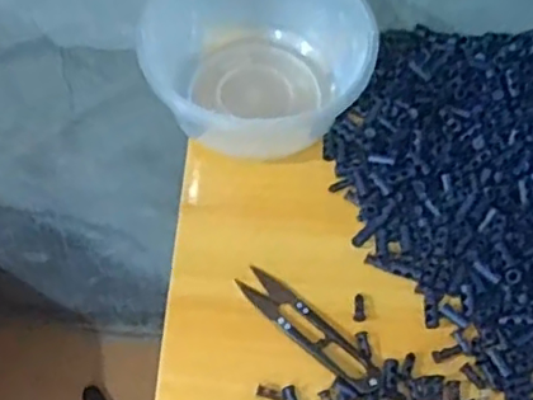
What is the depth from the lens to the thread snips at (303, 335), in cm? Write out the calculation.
Edges: (250, 271), (378, 383)
Actual size parallel to the image plane ≈ 9.6 cm
Size in the image = √((378 - 250)² + (383 - 271)²) = 170 px
Focal length ≈ 760 px
Depth = focal length × actual size / size in the image = 760 × 9.6 / 170 = 42.9 cm
